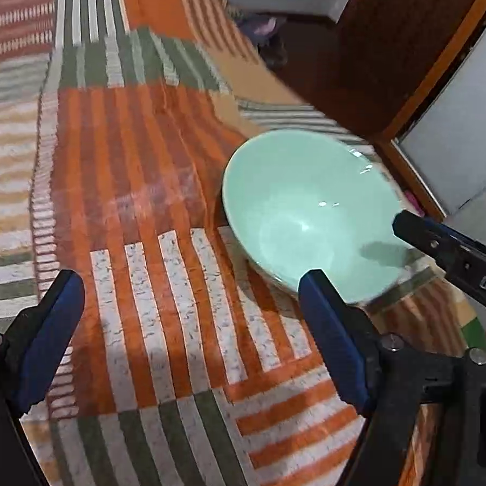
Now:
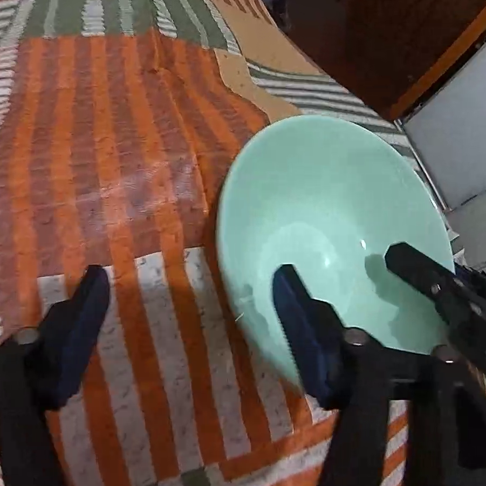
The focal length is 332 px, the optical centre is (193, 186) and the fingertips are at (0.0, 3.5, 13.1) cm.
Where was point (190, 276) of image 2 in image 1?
[195, 246]
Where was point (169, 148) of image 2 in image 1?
[177, 164]
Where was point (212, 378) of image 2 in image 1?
[213, 317]
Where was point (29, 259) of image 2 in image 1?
[83, 240]
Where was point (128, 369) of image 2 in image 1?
[154, 307]
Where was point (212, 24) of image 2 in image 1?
[206, 71]
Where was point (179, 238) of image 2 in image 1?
[187, 222]
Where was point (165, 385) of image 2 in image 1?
[180, 319]
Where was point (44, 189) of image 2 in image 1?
[92, 194]
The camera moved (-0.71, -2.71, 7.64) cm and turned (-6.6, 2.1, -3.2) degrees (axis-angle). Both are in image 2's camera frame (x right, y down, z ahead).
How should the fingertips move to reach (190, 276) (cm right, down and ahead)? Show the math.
In image 1: (195, 246)
Lens distortion: small
Without the rotation = (195, 246) rotated by (6.6, -2.1, 3.2) degrees = (181, 207)
Disparity in y = 207 - 276 = -69 px
Pixels from centre = 207 - 186 = 21 px
Depth = (focal length * move down - pixels from centre * move ahead) / disparity = (332 * (-2.71) - 21 * 7.64) / (-69) = (-899.72 - 160.44) / (-69) = -1060.16 / (-69) = 15.4 cm
Right of the camera = (x - centre x) * depth / focal length = (190 - 193) * 15.4 / 332 = -0.1 cm
Down from the camera = (y - centre y) * depth / focal length = (276 - 186) * 15.4 / 332 = 4.2 cm
From the fingertips = (right, down, depth) - fingertips = (-0.1, 4.2, 15.4) - (0.0, 3.5, 13.1) = (-0.1, 0.7, 2.3) cm
Between the fingers? no
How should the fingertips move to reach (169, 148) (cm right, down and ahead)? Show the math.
In image 1: (177, 164)
Lens distortion: small
Without the rotation = (177, 164) rotated by (6.6, -2.1, 3.2) degrees = (167, 124)
Disparity in y = 124 - 148 = -24 px
Pixels from centre = 124 - 186 = -62 px
Depth = (focal length * move down - pixels from centre * move ahead) / disparity = (332 * (-2.71) - (-62) * 7.64) / (-24) = (-899.72 - (-473.68)) / (-24) = -426.04 / (-24) = 17.8 cm
Right of the camera = (x - centre x) * depth / focal length = (169 - 193) * 17.8 / 332 = -1.3 cm
Down from the camera = (y - centre y) * depth / focal length = (148 - 186) * 17.8 / 332 = -2.0 cm
From the fingertips = (right, down, depth) - fingertips = (-1.3, -2.0, 17.8) - (0.0, 3.5, 13.1) = (-1.3, -5.5, 4.7) cm
Between the fingers? no
